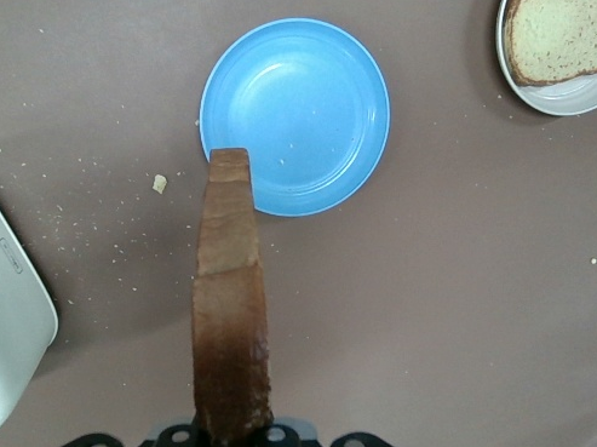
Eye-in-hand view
depth at the spot at column 376, row 30: 0.493 metres
the spot at column 201, row 265 → the spot at column 267, row 208 length: 0.375 metres
Distance (the spot at column 538, row 383, the blue plate at column 294, row 115): 0.532 metres
